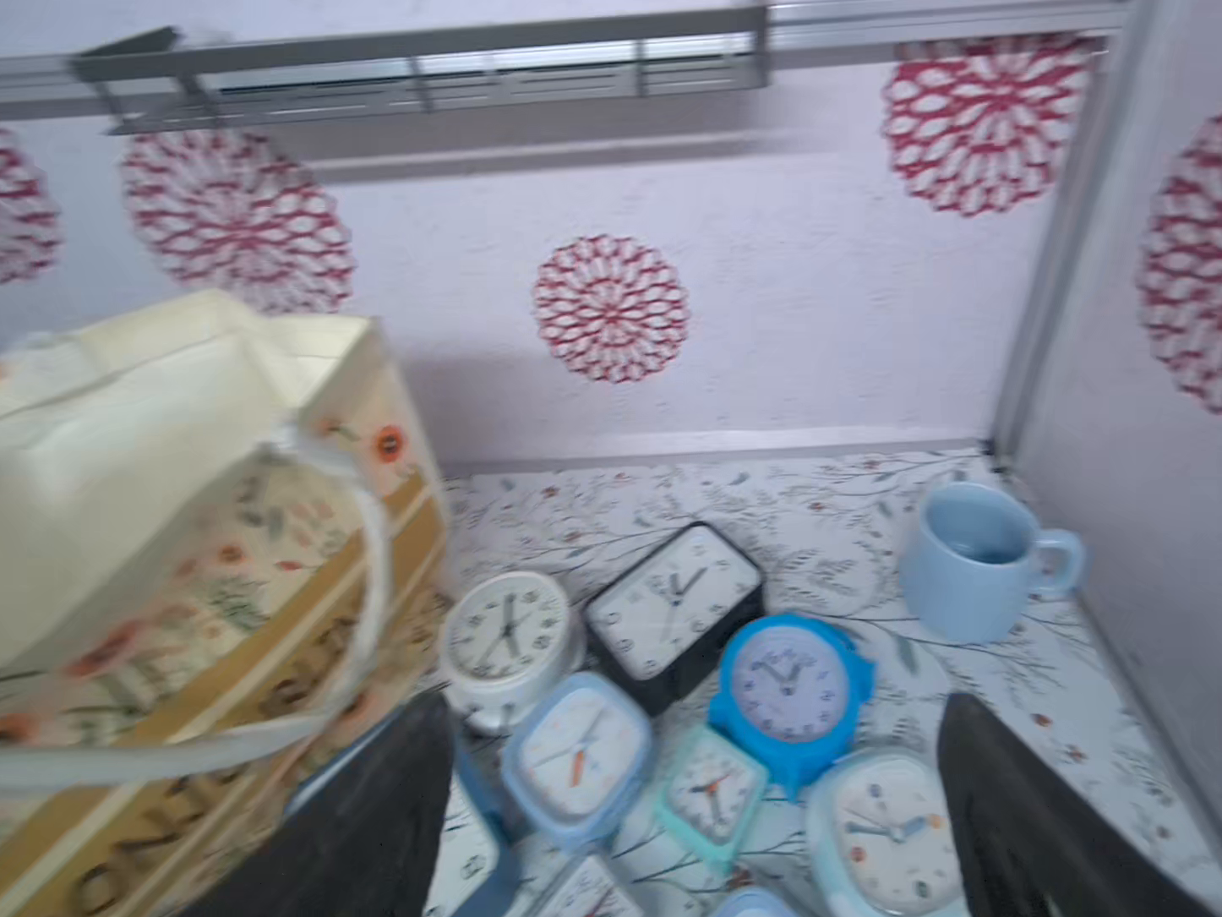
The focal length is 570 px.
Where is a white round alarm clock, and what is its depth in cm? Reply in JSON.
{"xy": [514, 639], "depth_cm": 44.8}
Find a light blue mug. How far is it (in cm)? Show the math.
Pixel: (976, 600)
Edges: (945, 636), (1022, 504)
Span in pixels = √((1022 - 945)² + (636 - 504)²) = 153 px
Actual span ≈ 11.9 cm
Distance from the camera = focal length · actual span / span in pixels = 570 · 11.9 / 153 = 44.3 cm
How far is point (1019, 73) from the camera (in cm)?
50.5
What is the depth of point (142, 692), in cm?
26.6
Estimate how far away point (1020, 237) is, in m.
0.58
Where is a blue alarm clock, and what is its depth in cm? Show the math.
Pixel: (796, 678)
Edges: (741, 746), (844, 635)
Span in pixels = √((844 - 741)² + (746 - 635)²) = 151 px
Actual span ≈ 10.9 cm
Distance from the camera = focal length · actual span / span in pixels = 570 · 10.9 / 151 = 41.1 cm
